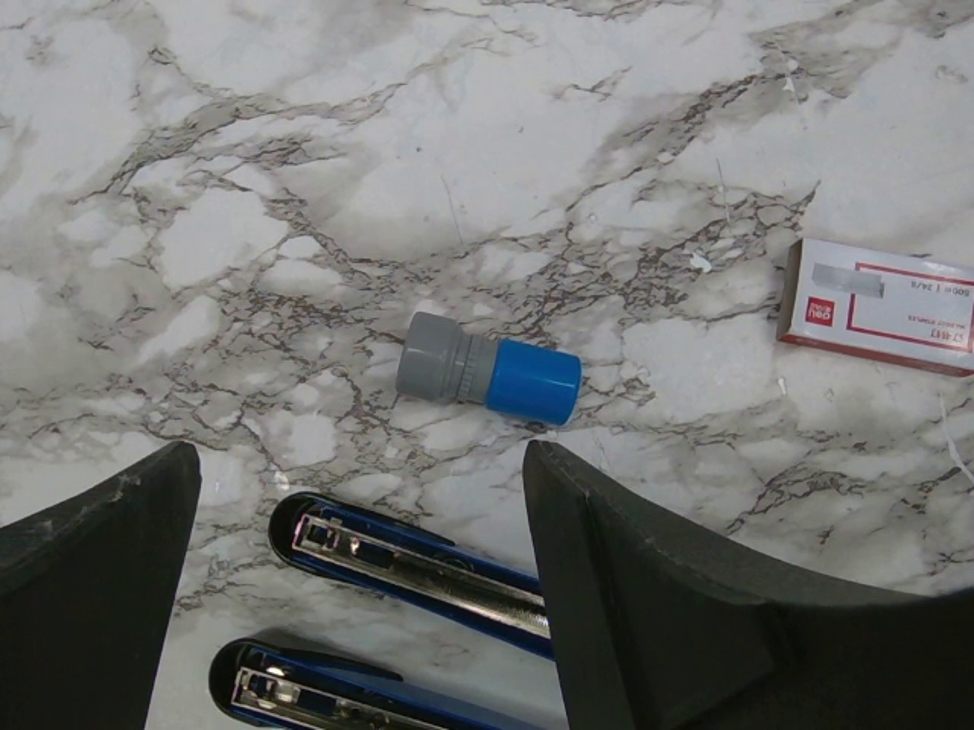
Determine the distance from the white box at (889, 307) to the blue-capped cylinder at (512, 376). Round it. Say it as you would aloud. Six inches
How much is the distance from the red label at (818, 307) to the small grey cylinder at (449, 358)? Round it. Say it as you would aloud. Six inches
